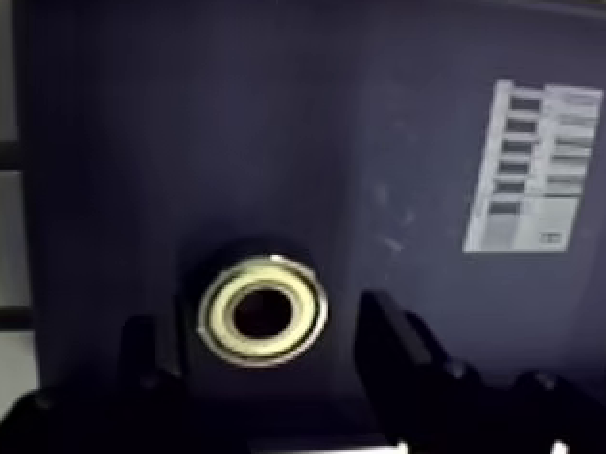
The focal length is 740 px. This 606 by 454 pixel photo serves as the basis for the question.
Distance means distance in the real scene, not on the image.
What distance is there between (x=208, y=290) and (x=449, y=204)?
7.0 cm

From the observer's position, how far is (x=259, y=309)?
19.4cm

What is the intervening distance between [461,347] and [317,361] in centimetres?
4.7

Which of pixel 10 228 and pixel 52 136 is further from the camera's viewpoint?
pixel 10 228

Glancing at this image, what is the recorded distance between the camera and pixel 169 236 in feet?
0.614

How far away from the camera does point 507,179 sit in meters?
0.200

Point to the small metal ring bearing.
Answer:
(261, 311)

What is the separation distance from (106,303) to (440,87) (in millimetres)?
104

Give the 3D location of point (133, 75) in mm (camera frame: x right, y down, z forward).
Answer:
(-39, -36, 166)

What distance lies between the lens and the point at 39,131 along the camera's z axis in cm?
14.8

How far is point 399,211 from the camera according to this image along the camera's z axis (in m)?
0.198

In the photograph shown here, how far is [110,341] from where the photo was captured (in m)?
0.195

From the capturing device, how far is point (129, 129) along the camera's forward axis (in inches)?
6.77

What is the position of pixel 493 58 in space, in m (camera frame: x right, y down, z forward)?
(0.051, -0.043, 0.183)

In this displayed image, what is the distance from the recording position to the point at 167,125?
17.4 cm

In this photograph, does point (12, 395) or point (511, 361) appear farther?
point (511, 361)

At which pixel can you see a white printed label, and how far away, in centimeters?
(534, 165), 20.0 centimeters

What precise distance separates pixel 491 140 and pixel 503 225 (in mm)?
26

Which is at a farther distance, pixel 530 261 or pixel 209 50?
pixel 530 261
